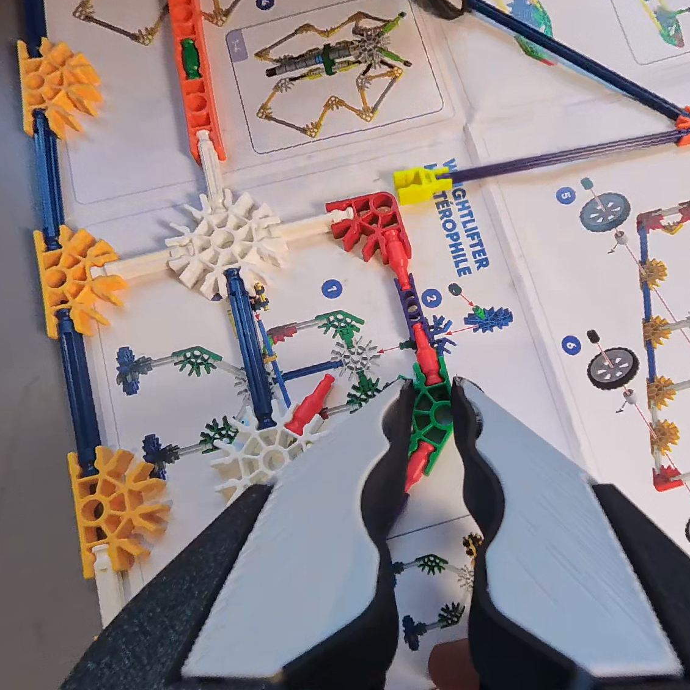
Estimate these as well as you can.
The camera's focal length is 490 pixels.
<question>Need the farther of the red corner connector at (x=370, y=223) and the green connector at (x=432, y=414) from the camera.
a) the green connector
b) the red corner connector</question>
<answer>b) the red corner connector</answer>
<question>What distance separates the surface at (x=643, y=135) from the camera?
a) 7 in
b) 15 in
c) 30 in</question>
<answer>a) 7 in</answer>
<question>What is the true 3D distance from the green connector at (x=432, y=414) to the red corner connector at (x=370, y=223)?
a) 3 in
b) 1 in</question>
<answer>a) 3 in</answer>
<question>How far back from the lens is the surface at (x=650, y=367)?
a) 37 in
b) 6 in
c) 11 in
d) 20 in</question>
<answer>b) 6 in</answer>
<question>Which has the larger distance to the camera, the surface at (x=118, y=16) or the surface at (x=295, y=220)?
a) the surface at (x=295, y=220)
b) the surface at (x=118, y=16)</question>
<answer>b) the surface at (x=118, y=16)</answer>
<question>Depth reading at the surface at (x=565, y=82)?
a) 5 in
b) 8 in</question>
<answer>b) 8 in</answer>
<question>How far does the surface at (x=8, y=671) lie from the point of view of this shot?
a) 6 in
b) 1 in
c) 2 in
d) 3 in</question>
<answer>a) 6 in</answer>
